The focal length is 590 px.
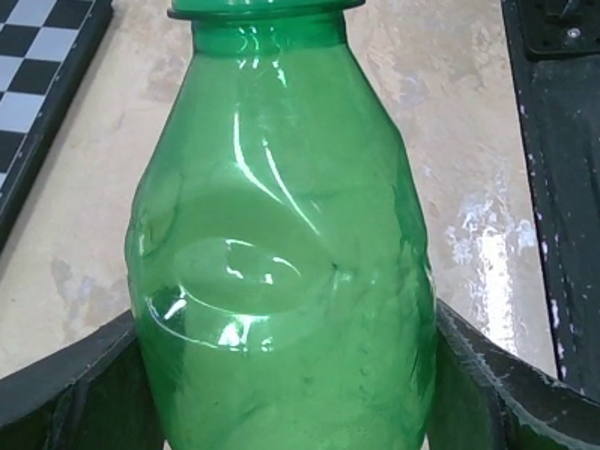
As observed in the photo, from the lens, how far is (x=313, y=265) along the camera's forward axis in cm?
9.4

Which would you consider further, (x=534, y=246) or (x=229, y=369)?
(x=534, y=246)

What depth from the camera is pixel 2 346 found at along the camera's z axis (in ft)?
1.31

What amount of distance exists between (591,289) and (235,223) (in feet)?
1.09

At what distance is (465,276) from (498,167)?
0.287ft

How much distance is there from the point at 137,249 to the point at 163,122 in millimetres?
383

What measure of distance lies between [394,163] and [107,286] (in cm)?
34.6

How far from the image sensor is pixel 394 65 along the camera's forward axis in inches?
18.32

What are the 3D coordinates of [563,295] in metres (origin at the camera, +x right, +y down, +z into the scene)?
(0.167, 0.045, 0.362)

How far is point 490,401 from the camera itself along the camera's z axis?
0.08 m

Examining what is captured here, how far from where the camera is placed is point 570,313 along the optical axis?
35.6 cm

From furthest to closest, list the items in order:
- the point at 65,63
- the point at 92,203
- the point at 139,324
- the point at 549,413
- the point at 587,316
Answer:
the point at 65,63, the point at 92,203, the point at 587,316, the point at 139,324, the point at 549,413

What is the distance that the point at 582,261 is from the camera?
1.211 feet

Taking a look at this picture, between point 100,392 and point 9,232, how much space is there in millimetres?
389

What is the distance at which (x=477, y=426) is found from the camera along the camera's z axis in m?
0.09

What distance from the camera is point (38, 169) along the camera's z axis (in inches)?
18.03

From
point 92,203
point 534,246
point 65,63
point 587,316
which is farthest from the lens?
point 65,63

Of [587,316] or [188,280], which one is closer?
[188,280]

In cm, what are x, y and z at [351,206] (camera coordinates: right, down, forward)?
(0.8, -0.3, 9.5)

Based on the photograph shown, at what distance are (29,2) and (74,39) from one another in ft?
0.23

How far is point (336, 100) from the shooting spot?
9.4 cm

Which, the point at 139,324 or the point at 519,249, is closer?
the point at 139,324

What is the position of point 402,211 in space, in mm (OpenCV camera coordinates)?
(18, -2, 103)
